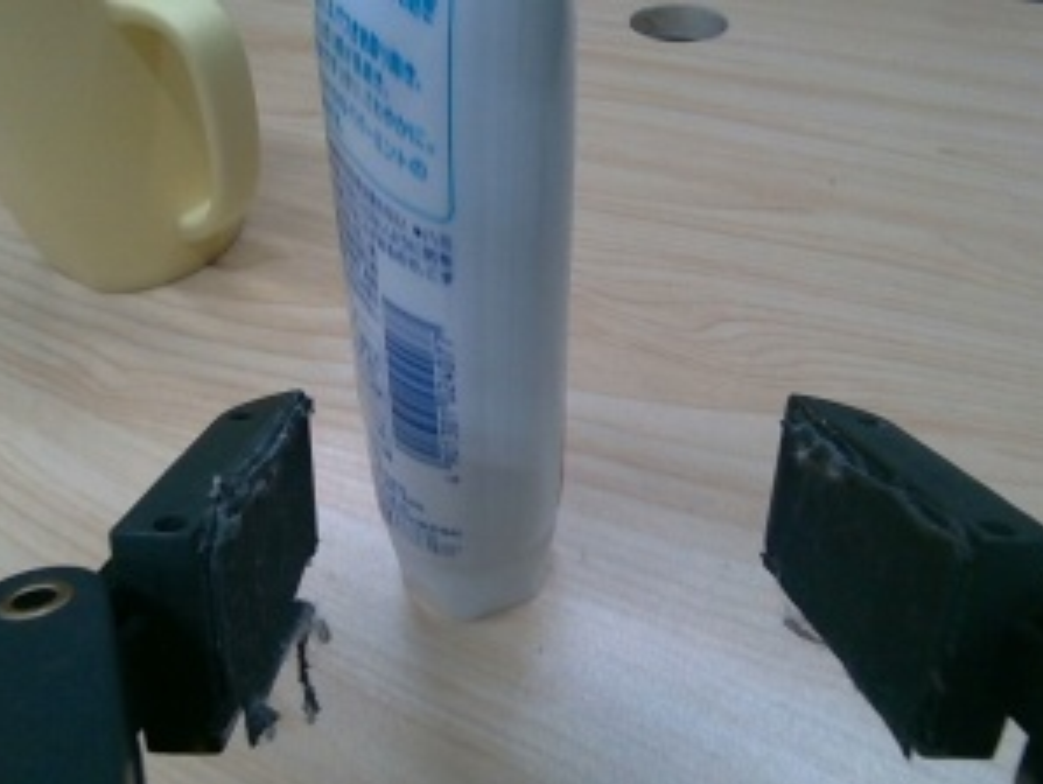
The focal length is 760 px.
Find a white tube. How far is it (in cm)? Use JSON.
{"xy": [460, 316], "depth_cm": 10.9}
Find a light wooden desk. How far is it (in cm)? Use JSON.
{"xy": [876, 225], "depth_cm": 26.6}
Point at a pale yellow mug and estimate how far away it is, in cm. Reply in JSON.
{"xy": [82, 120], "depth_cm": 20.6}
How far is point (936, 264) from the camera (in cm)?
25.0
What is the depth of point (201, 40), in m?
0.185
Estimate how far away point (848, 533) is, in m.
0.084
